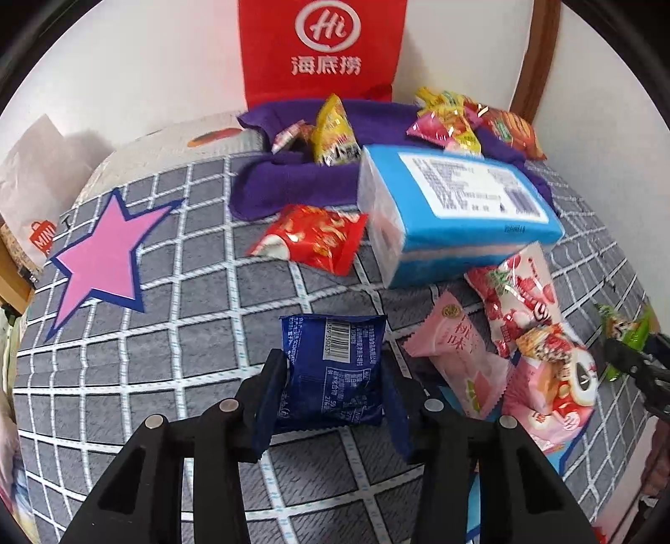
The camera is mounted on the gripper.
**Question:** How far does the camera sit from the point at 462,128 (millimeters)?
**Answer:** 275 mm

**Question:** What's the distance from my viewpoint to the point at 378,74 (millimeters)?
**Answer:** 297 mm

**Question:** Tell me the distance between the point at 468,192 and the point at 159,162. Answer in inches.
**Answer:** 13.8 in

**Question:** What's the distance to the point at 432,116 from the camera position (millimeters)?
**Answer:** 287 mm

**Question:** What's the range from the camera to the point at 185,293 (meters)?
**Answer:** 0.152 m

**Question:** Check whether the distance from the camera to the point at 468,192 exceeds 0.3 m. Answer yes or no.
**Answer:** No

